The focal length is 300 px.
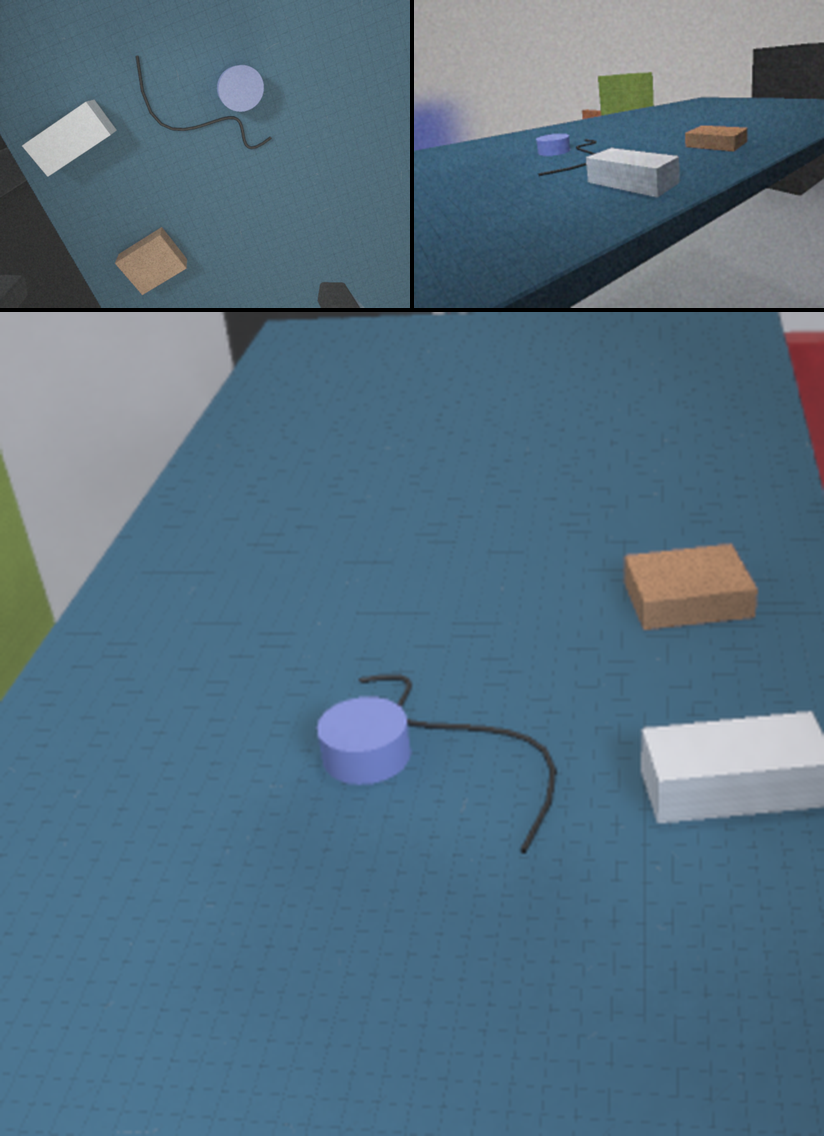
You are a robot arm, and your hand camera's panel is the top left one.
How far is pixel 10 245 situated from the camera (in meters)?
0.664

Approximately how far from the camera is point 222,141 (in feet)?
1.299

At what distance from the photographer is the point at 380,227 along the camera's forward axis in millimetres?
437

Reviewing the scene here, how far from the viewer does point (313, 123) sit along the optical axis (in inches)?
15.51

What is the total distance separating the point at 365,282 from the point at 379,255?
0.048 metres

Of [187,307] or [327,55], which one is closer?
[327,55]

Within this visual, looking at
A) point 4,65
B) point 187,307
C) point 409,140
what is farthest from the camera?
point 187,307

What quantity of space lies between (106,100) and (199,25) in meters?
0.145

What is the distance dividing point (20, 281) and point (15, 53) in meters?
0.348

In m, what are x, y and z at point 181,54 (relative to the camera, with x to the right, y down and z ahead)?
(-0.029, -0.120, 0.366)

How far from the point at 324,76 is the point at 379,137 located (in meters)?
0.114

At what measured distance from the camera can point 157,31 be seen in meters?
0.359

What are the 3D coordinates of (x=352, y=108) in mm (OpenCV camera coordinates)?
(190, -58, 391)

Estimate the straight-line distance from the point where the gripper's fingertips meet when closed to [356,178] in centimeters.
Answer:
38.2

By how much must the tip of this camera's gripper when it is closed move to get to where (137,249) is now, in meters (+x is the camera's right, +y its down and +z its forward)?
(-0.080, 0.082, 0.305)

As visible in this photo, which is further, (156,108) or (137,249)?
(137,249)

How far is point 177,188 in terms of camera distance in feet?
1.348

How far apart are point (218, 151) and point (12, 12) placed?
0.954 ft

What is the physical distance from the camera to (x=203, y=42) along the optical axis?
1.194 ft

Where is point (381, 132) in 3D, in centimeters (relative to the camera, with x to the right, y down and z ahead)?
(23.3, -2.8, 40.0)

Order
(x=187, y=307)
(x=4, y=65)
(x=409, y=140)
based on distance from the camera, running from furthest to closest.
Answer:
(x=187, y=307)
(x=409, y=140)
(x=4, y=65)

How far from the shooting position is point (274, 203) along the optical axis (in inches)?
16.59

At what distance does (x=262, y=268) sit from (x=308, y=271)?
0.070m

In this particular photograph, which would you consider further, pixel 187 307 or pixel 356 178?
pixel 187 307

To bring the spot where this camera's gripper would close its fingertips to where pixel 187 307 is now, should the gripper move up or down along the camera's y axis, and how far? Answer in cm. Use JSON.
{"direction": "down", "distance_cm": 18.7}

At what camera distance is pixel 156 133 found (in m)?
0.390

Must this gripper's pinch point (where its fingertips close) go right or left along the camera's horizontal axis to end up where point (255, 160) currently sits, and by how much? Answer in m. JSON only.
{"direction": "right", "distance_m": 0.078}
